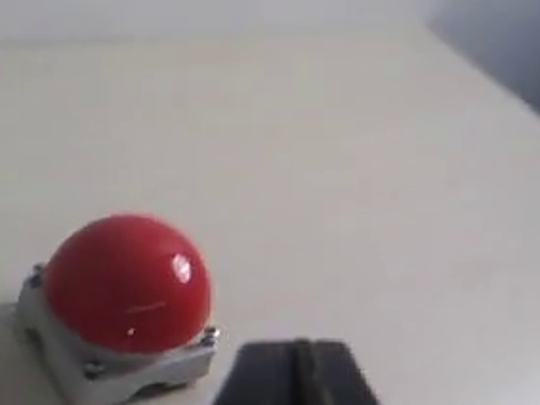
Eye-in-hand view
- estimated depth of the red button (inches): 19.0
- width of the red button (inches): 3.4
